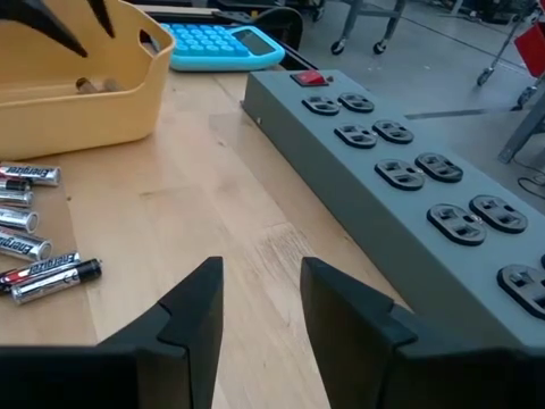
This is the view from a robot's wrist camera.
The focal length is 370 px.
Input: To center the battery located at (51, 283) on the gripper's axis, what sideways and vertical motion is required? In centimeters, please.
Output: Left 10.1 centimeters and down 4.7 centimeters
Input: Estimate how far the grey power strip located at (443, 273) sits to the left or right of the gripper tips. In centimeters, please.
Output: Right 10.2 centimeters
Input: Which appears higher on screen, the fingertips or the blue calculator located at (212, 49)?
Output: The blue calculator located at (212, 49)
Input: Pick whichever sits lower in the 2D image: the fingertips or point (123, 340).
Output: Point (123, 340)
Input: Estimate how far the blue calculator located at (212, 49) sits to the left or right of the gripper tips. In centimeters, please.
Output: Left 3.0 centimeters
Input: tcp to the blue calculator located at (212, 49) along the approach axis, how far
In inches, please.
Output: Approx. 14.4 inches
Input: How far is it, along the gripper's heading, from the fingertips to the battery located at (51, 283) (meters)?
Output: Approx. 0.066 meters
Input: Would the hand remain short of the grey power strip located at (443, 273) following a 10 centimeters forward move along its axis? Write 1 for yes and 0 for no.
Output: 0
